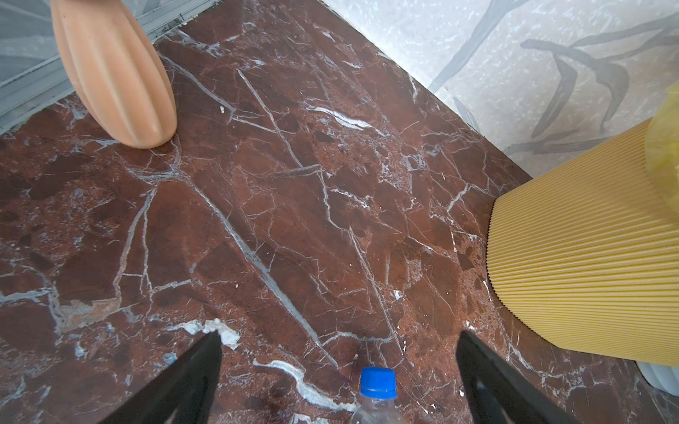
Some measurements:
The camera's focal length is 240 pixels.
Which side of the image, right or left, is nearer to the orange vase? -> left
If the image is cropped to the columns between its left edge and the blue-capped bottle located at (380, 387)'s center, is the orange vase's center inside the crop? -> yes
